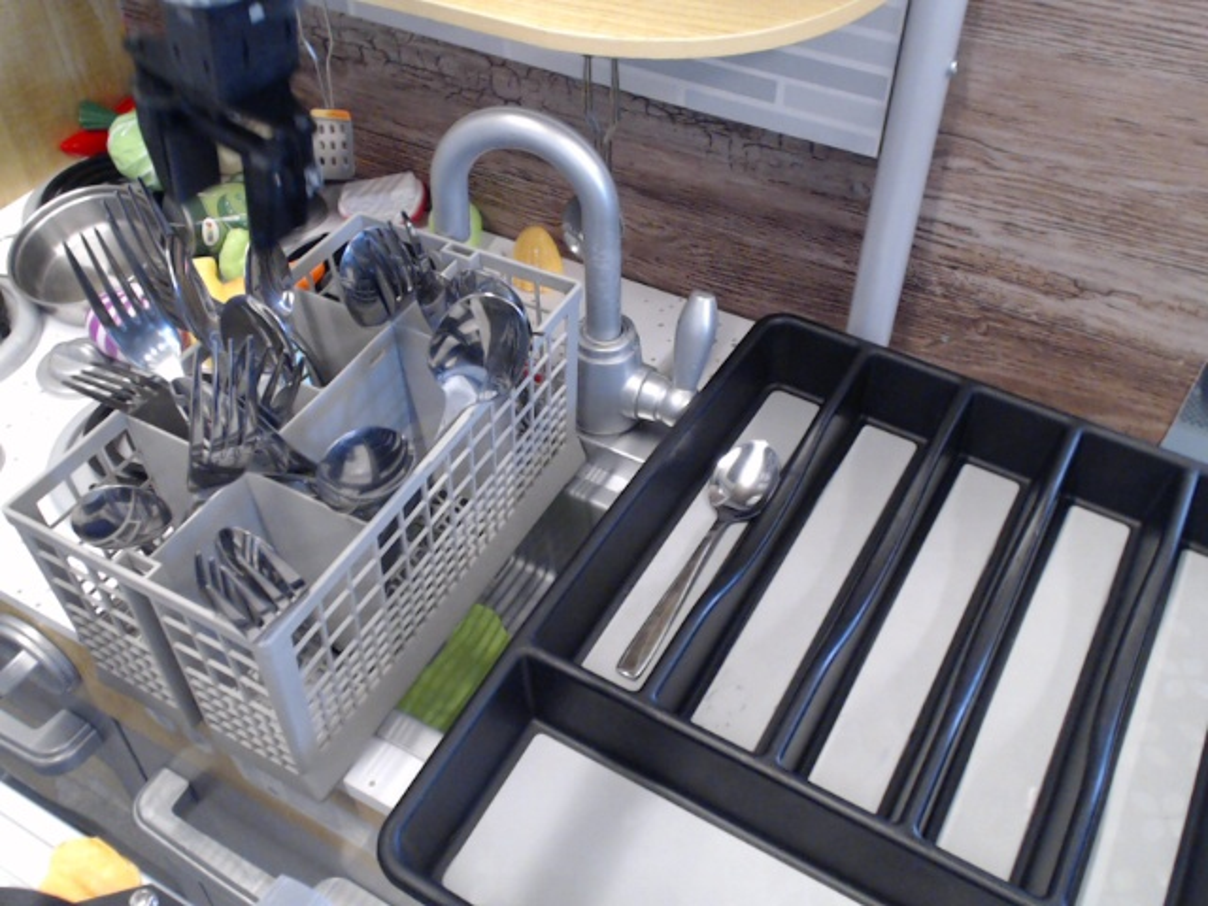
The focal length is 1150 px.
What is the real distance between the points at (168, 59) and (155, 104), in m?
0.020
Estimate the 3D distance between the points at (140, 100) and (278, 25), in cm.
7.1
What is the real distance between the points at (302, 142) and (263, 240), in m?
0.055
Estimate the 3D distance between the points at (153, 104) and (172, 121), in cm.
1.1
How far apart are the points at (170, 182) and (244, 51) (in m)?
0.082
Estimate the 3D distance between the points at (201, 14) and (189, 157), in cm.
9.1
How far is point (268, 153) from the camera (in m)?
0.466
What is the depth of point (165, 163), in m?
0.503
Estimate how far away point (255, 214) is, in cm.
48.8
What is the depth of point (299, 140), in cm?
46.2
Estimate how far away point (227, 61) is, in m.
0.453
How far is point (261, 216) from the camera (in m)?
0.486
